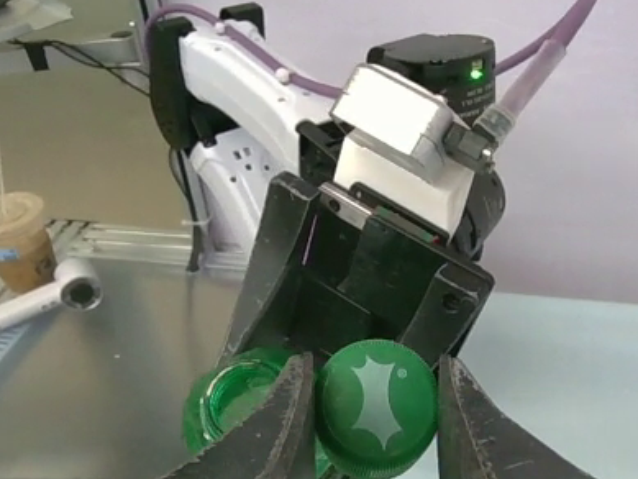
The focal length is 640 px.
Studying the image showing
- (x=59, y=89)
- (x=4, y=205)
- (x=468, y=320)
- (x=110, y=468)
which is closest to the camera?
(x=468, y=320)

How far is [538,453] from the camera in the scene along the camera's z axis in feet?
0.274

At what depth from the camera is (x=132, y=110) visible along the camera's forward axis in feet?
3.135

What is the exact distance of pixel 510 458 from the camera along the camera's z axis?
0.082 m

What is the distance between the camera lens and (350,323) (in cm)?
31.1

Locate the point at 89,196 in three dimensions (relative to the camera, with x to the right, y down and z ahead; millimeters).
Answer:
(-360, -66, 1066)

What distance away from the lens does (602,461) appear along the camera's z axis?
2.018 feet

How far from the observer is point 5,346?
2.761ft

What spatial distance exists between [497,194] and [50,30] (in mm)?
670

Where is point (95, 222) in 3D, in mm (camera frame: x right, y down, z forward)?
(-356, -25, 1080)

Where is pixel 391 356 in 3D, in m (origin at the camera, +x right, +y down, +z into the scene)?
(0.016, 0.025, 0.136)

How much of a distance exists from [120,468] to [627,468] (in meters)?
0.522

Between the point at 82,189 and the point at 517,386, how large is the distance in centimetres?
73.5

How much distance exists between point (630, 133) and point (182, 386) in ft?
2.017

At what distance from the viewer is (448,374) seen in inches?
4.86

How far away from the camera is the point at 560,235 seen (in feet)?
2.791

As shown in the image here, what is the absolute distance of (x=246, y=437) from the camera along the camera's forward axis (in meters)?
0.095

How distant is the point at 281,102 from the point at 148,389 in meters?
0.444

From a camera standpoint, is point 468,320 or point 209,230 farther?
point 209,230

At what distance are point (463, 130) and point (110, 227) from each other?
0.911 metres

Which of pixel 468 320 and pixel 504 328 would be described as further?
pixel 504 328

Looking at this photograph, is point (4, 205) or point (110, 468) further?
point (4, 205)

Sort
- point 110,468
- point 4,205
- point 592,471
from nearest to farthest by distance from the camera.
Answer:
point 592,471
point 110,468
point 4,205
